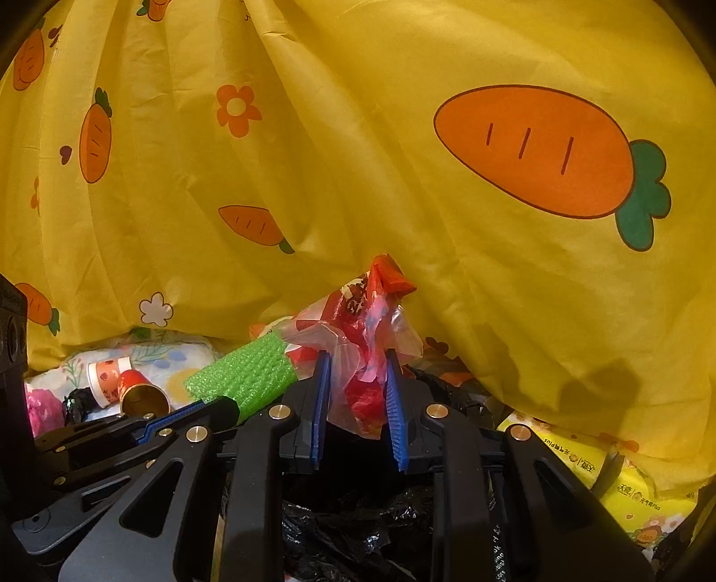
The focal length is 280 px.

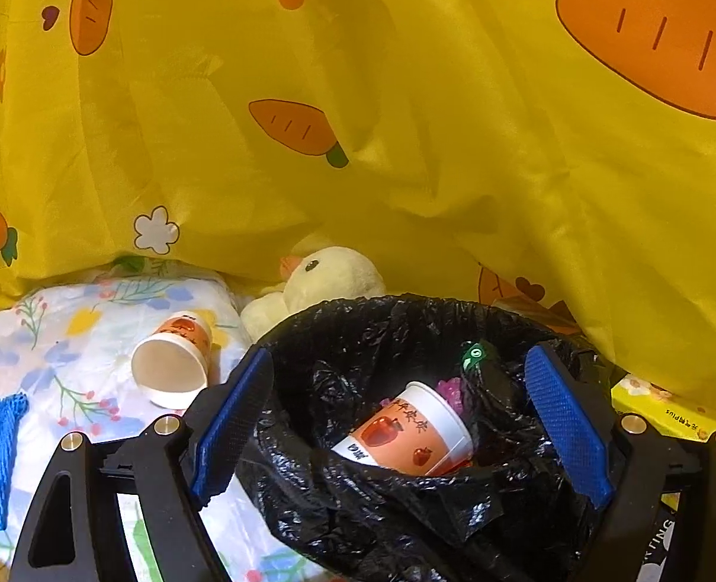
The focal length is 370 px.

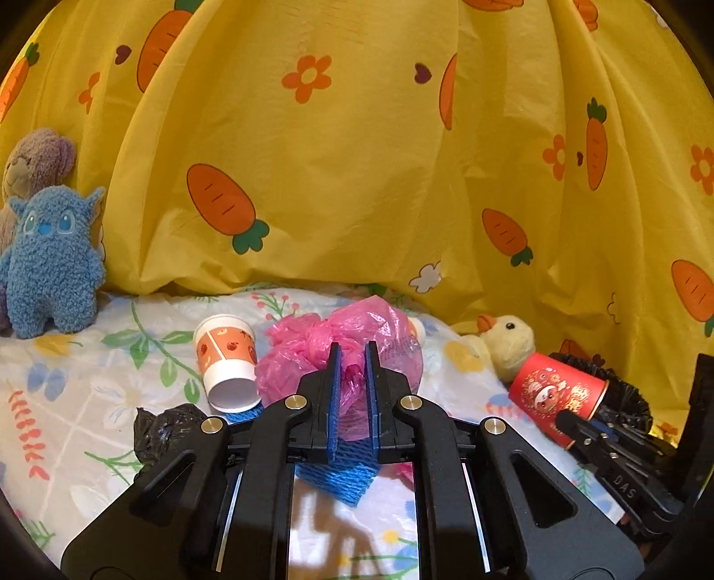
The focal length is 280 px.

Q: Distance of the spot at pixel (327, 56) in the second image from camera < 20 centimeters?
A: No.
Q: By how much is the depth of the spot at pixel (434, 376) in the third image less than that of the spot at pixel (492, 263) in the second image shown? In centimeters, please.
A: 5.3 centimeters.
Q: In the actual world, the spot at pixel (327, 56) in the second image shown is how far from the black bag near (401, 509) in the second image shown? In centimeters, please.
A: 41.8 centimeters.
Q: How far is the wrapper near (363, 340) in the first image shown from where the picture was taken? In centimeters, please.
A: 13.2 centimeters.
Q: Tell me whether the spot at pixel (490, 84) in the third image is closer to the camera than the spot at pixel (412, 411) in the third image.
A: No.
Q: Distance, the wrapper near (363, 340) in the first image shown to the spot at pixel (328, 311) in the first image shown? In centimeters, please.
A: 2.2 centimeters.
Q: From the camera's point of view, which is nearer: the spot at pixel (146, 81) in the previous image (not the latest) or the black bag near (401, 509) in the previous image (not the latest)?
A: The black bag near (401, 509) in the previous image (not the latest).
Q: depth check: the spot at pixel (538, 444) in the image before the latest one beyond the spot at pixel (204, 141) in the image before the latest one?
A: No.
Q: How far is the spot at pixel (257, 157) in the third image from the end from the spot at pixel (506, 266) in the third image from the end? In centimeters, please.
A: 34.5 centimeters.
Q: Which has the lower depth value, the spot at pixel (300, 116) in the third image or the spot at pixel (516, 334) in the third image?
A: The spot at pixel (300, 116) in the third image.
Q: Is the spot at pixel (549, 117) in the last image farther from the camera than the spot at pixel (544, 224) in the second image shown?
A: Yes.
